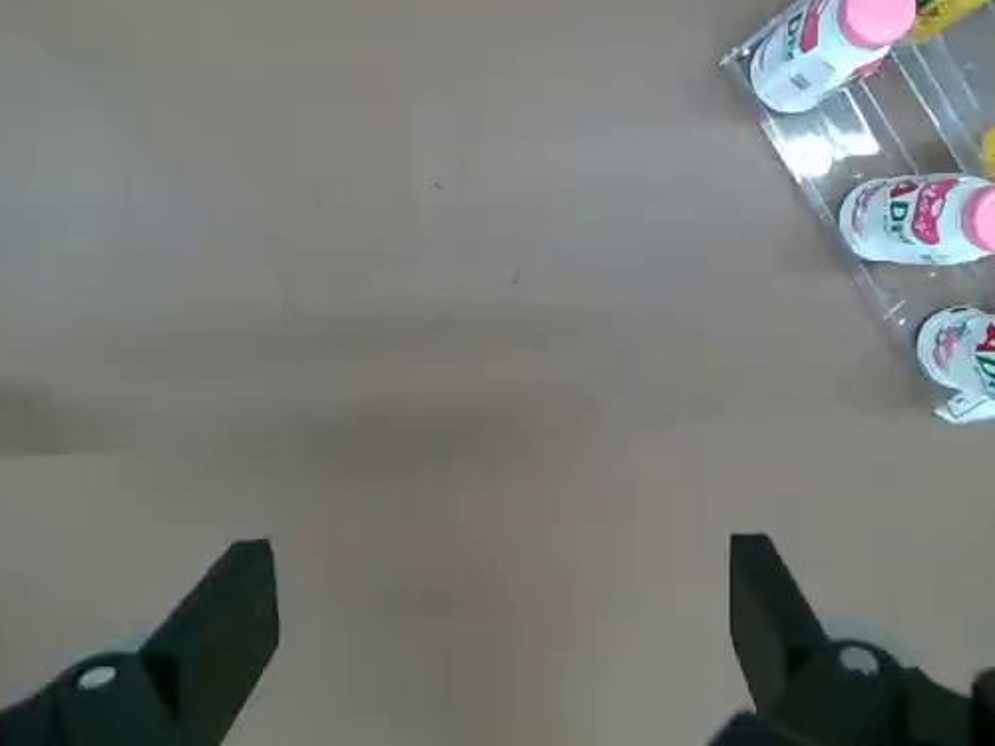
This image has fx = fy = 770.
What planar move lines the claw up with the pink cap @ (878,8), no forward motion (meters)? right 0.187 meters, up 0.167 meters
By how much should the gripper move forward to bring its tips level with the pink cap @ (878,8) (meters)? 0.287 meters
